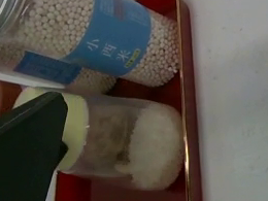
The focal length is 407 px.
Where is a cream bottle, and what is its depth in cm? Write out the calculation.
Pixel: (120, 140)
Edge pixels: (116, 183), (126, 99)
Apparent span = √((126 - 116)² + (183 - 99)²) = 85 px
Actual span ≈ 5.9 cm
Distance = focal length · actual span / apparent span = 407 · 5.9 / 85 = 28.3 cm
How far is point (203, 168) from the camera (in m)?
0.279
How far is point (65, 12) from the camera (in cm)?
25.1
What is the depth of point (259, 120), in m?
0.260
